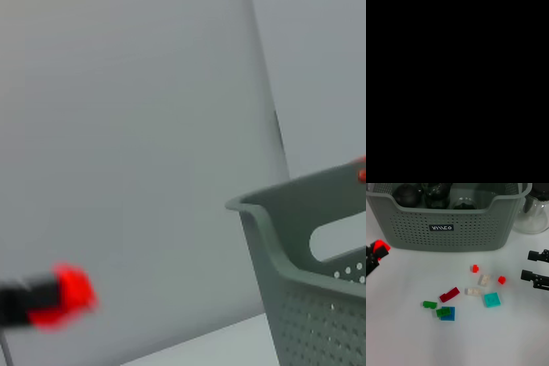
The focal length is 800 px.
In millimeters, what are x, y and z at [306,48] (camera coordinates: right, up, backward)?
(135, 146, -877)

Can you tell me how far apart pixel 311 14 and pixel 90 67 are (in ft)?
0.799

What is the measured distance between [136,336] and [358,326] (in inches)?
21.46

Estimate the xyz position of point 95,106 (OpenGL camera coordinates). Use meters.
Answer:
(-0.096, 0.084, -0.888)

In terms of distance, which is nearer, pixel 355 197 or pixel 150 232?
pixel 355 197

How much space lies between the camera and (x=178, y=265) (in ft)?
3.030

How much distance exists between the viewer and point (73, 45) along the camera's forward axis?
878 millimetres

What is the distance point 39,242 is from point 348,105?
14.32 inches

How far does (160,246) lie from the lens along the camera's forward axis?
916mm

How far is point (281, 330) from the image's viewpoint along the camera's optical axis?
49.5 cm

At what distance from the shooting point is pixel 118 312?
35.67 inches

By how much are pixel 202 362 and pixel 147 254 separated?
0.149m

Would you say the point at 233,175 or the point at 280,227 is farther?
the point at 233,175

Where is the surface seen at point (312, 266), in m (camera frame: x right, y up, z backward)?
(0.092, -0.059, -0.563)

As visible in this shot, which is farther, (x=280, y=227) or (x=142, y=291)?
(x=142, y=291)

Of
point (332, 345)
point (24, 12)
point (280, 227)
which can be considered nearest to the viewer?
point (332, 345)

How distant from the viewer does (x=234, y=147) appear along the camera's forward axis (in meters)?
0.936

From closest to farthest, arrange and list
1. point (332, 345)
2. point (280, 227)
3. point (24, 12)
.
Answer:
point (332, 345), point (280, 227), point (24, 12)

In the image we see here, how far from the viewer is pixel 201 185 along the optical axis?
3.040ft

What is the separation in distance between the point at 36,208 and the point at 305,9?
0.360 metres

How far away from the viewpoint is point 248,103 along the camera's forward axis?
3.077ft

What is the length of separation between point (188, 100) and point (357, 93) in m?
0.194

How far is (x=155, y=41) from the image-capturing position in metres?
0.903
